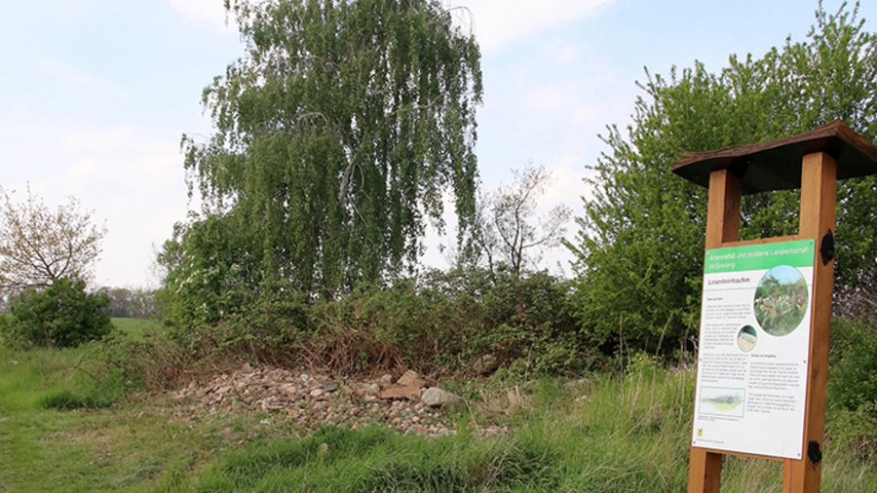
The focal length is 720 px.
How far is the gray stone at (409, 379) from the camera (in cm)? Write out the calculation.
Endpoints: (397, 379), (425, 383)
True size ~ 36.1 cm
Size in the image = sqrt((425 - 397)**2 + (383 - 379)**2) = 28 px
Distance = focal length * true size / size in the image = 720 * 36.1 / 28 = 928.3 cm
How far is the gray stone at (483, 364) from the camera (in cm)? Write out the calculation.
Endpoints: (472, 364), (498, 364)
True size ~ 34.5 cm
Size in the image = 498 - 472 = 26 px
Distance = focal length * true size / size in the image = 720 * 34.5 / 26 = 955.4 cm
